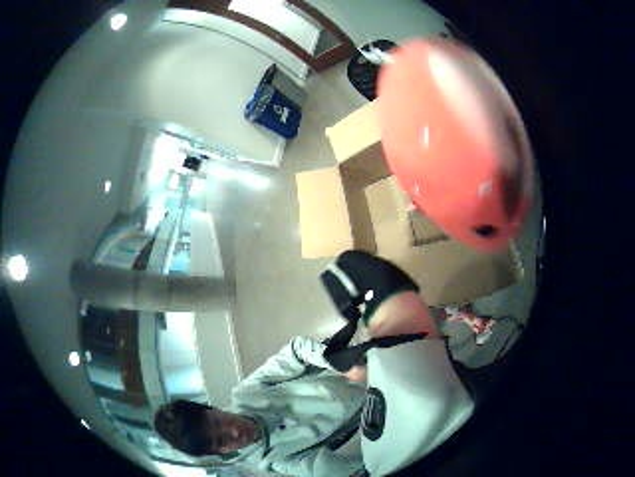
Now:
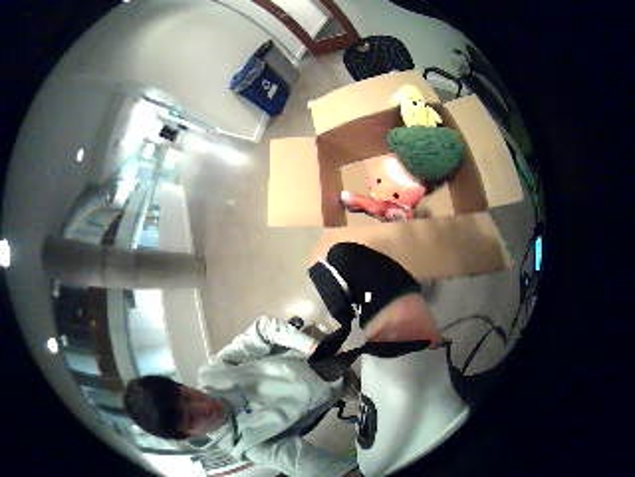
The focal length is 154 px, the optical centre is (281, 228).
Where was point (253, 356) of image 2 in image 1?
[288, 376]
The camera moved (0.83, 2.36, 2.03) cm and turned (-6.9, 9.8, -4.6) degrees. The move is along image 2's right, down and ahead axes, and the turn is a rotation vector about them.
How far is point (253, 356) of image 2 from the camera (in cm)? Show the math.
Match in image 1: (288, 376)
Lens distortion: too large to triangulate
Estimated depth ≈ 54.2 cm
